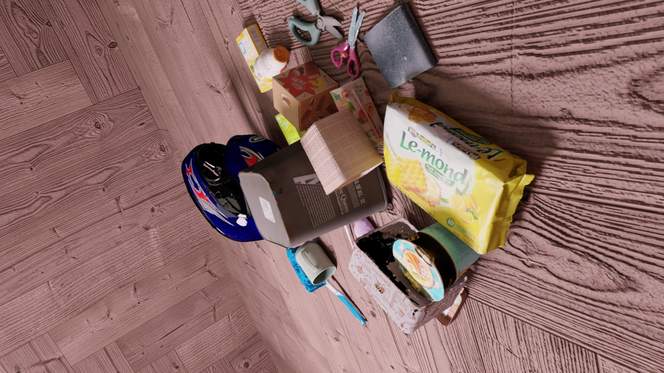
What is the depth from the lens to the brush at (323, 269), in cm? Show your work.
Edges: (312, 240), (364, 325)
Actual size across the line of sight ~ 29.5 cm
Size in pixels = sqrt((364 - 312)**2 + (325 - 240)**2) = 100 px
Focal length ~ 480 px
Distance from the camera = focal length * actual size / size in pixels = 480 * 29.5 / 100 = 141.6 cm
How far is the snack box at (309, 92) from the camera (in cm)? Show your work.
Edges: (277, 110), (332, 78)
Actual size across the line of sight ~ 12.5 cm
Size in pixels = sqrt((332 - 277)**2 + (110 - 78)**2) = 64 px
Distance from the camera = focal length * actual size / size in pixels = 480 * 12.5 / 64 = 93.8 cm
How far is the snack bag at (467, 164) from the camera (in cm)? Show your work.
Edges: (383, 134), (515, 211)
Actual size across the line of sight ~ 22.4 cm
Size in pixels = sqrt((515 - 383)**2 + (211 - 134)**2) = 153 px
Distance from the camera = focal length * actual size / size in pixels = 480 * 22.4 / 153 = 70.3 cm
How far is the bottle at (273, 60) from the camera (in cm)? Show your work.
Edges: (254, 62), (287, 62)
Actual size across the line of sight ~ 7.1 cm
Size in pixels = 287 - 254 = 33 px
Distance from the camera = focal length * actual size / size in pixels = 480 * 7.1 / 33 = 103.3 cm
